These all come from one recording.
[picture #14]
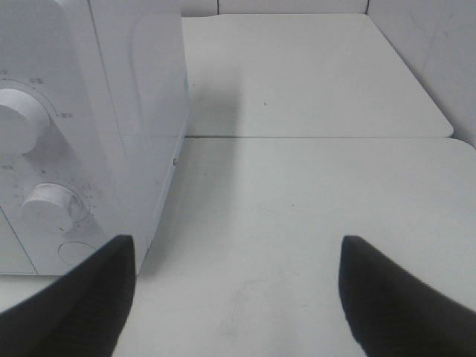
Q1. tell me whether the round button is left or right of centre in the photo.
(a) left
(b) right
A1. (a) left

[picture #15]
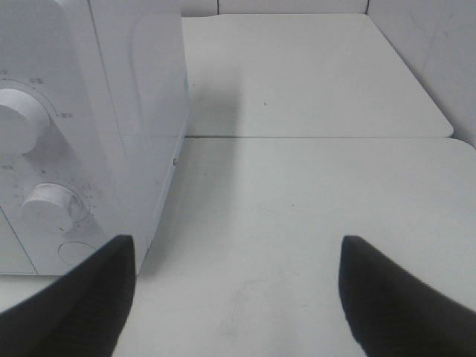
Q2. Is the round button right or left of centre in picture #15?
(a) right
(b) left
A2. (b) left

